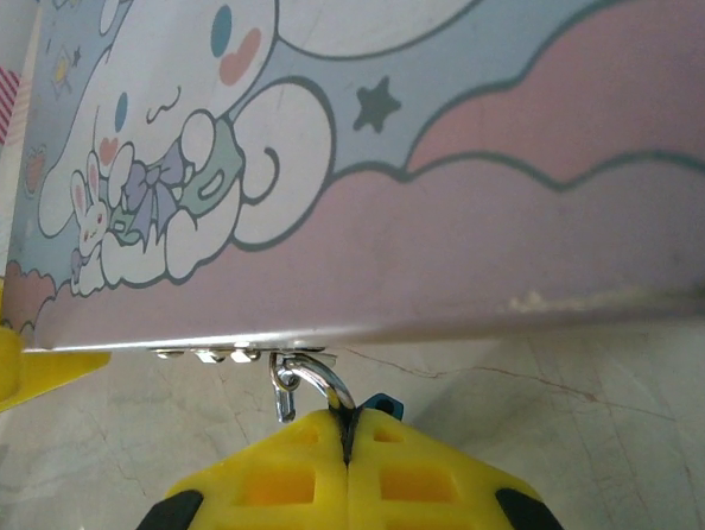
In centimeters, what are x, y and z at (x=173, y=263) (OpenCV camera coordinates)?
(-2.9, 0.0, 7.5)

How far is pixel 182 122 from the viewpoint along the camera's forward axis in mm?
79

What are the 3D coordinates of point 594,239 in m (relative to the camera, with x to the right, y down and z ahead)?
(0.020, -0.002, 0.038)

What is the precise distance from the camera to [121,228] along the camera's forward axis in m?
0.089

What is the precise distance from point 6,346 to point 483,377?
0.361 feet

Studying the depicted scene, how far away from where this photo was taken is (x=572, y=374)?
0.102 metres

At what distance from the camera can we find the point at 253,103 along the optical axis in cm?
6.6

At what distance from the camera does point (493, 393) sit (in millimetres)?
112

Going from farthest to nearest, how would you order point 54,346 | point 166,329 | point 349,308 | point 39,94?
point 39,94
point 54,346
point 166,329
point 349,308

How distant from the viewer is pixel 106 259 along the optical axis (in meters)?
0.092

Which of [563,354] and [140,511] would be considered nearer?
[563,354]

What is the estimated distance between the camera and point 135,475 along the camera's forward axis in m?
0.214

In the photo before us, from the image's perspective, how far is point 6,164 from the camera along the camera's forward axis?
0.488 m

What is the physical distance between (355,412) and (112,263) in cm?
5.5

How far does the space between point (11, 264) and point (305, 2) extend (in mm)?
121

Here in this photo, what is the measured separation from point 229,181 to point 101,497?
0.238 meters

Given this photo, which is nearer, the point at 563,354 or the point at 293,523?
the point at 293,523

